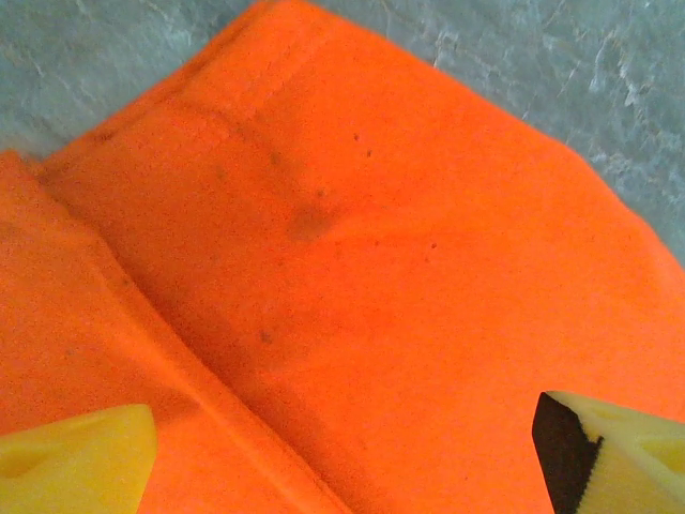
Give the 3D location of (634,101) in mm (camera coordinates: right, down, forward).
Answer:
(142, -75, 199)

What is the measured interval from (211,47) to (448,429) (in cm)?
17.8

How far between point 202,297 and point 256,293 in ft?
0.058

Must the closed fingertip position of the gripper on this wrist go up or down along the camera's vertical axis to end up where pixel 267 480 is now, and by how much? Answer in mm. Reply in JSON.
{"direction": "down", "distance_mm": 48}

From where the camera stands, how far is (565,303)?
8.13 inches

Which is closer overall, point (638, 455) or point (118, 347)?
point (638, 455)

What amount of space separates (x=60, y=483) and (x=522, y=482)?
215 millimetres

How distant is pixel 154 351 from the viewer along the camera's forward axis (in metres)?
0.135

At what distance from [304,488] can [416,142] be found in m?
0.140

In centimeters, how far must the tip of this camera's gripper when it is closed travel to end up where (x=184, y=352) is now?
6.9

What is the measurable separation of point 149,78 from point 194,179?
0.102 ft

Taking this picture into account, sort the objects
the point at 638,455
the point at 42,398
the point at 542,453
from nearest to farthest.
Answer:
the point at 638,455, the point at 542,453, the point at 42,398

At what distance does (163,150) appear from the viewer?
127 millimetres

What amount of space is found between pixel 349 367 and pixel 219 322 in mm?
54

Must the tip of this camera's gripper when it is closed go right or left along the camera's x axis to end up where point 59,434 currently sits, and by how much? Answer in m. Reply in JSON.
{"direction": "left", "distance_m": 0.051}

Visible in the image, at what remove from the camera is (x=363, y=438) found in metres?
0.172

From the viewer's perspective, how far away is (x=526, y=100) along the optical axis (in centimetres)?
17.5

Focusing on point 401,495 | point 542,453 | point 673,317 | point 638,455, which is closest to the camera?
point 638,455

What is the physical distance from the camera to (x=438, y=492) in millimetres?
193

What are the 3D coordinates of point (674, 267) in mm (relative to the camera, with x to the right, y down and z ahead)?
(190, 5, 235)

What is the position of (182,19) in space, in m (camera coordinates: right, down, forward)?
(-0.046, -0.070, 0.123)

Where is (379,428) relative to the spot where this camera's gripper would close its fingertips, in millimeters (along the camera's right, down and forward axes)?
(16, 36, 81)

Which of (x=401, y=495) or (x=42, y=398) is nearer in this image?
(x=42, y=398)

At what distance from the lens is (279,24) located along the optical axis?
0.132 m

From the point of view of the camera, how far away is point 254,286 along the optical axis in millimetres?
144

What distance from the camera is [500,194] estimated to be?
0.178m

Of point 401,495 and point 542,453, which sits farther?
point 401,495
